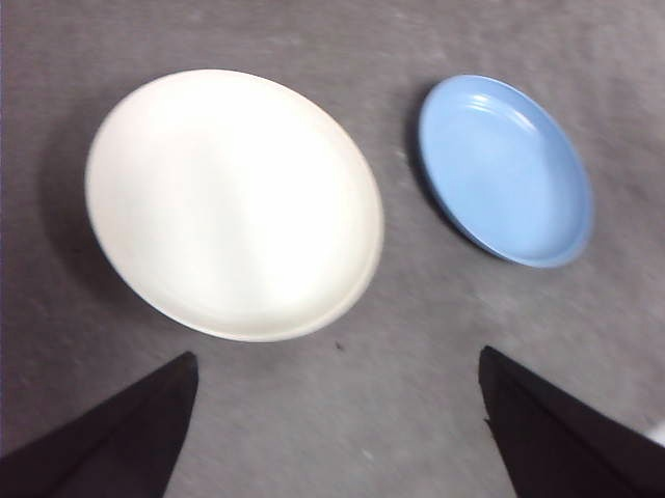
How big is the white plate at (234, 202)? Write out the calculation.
Real size ≈ 20.5 cm
Edge pixels: (95, 136), (372, 274)
Size in the image = √((372 - 95)² + (274 - 136)²) = 309 px
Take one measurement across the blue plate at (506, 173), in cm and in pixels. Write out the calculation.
Real size ≈ 20.9 cm
Edge pixels: (428, 95), (582, 249)
Size in the image = √((582 - 428)² + (249 - 95)²) = 218 px
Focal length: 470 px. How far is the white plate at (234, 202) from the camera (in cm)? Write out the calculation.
Depth = focal length × real size / size in the image = 470 × 20.5 / 309 = 31.2 cm
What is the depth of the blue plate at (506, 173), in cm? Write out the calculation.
Depth = focal length × real size / size in the image = 470 × 20.9 / 218 = 45.1 cm
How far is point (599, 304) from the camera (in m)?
0.47
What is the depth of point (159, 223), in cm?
31.6
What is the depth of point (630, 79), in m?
0.65
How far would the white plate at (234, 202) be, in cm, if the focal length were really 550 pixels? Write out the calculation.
Depth = focal length × real size / size in the image = 550 × 20.5 / 309 = 36.5 cm
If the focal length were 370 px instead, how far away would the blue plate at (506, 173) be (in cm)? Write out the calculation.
Depth = focal length × real size / size in the image = 370 × 20.9 / 218 = 35.5 cm
